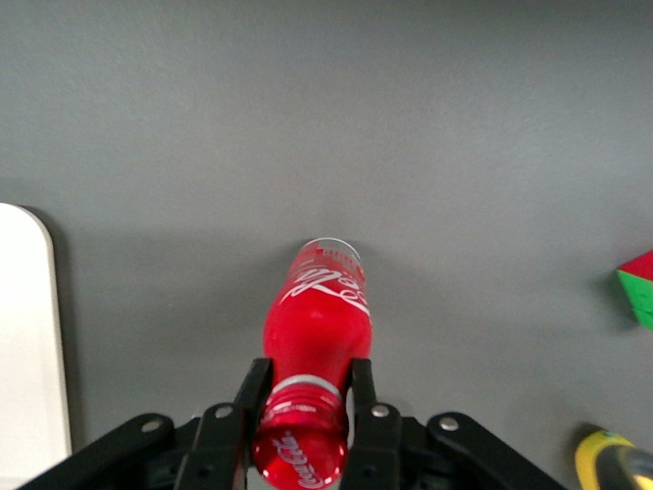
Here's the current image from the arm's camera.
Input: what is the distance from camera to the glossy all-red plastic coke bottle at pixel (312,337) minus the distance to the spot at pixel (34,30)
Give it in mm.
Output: approx. -123 mm
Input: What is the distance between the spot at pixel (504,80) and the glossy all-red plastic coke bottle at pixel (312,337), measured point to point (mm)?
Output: approx. 244 mm
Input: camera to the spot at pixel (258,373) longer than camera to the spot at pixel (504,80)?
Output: no
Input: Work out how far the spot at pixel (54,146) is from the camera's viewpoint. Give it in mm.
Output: approx. 295 mm
